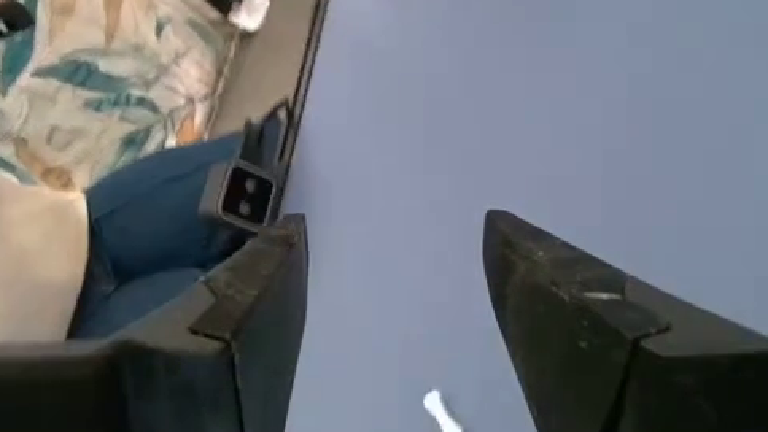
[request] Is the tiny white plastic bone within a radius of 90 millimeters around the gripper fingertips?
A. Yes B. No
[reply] B.
